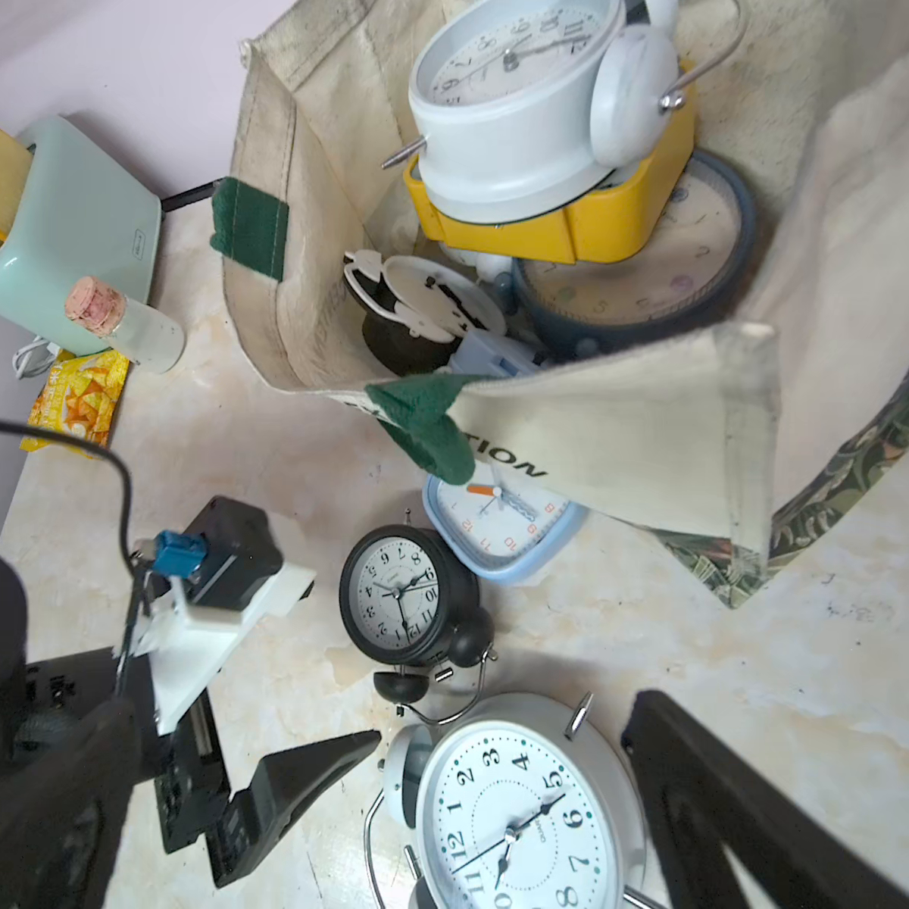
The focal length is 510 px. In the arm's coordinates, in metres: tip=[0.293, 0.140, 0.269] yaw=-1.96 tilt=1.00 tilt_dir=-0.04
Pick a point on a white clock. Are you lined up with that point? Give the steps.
White clock: pixel (535, 99)
Spot straight below the gripper: (592, 709)
Offset right in the picture: about 0.042 m (measured in the arm's xy plane; from this camera angle, the point appears left of the landing spot)
Offset up in the picture: about 0.220 m
Picture right, in the arm's axes = (cos(yaw), sin(yaw)) = (cos(-1.96), sin(-1.96)) = (-0.379, -0.925)
Picture up, in the arm's axes = (-sin(yaw), cos(yaw)) = (0.925, -0.379)
Move = offset right * picture right + offset up * picture up = 0.042 * (-0.379, -0.925) + 0.220 * (0.925, -0.379) = (0.188, -0.122) m
Goal = tip + move = (0.293, 0.140) + (0.188, -0.122) = (0.481, 0.018) m
Distance to move = sqrt(0.188^2 + (-0.122)^2) = 0.224 m
Lined up (within 0.02 m)? 0.224 >= 0.02, so no
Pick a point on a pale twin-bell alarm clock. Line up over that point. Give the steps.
Pale twin-bell alarm clock: pixel (515, 800)
Spot straight below the gripper: (592, 709)
Offset right in the picture: about -0.040 m
Offset up in the picture: about -0.040 m
Picture right, in the arm's axes = (cos(yaw), sin(yaw)) = (cos(-1.96), sin(-1.96)) = (-0.379, -0.925)
Picture up, in the arm's axes = (-sin(yaw), cos(yaw)) = (0.925, -0.379)
Move = offset right * picture right + offset up * picture up = -0.040 * (-0.379, -0.925) + (-0.040) * (0.925, -0.379) = (-0.022, 0.052) m
Goal = tip + move = (0.293, 0.140) + (-0.022, 0.052) = (0.271, 0.192) m
Distance to move = sqrt((-0.022)^2 + 0.052^2) = 0.056 m
Lined up to begin with (within 0.02 m)? 0.056 >= 0.02, so no
